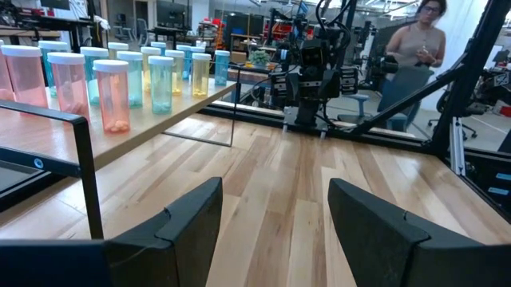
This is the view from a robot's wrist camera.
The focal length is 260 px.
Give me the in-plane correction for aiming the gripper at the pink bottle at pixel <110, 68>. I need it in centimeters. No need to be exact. 13 centimeters left, 4 centimeters up.
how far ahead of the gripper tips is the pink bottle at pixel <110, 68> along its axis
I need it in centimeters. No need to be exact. 12 centimeters.
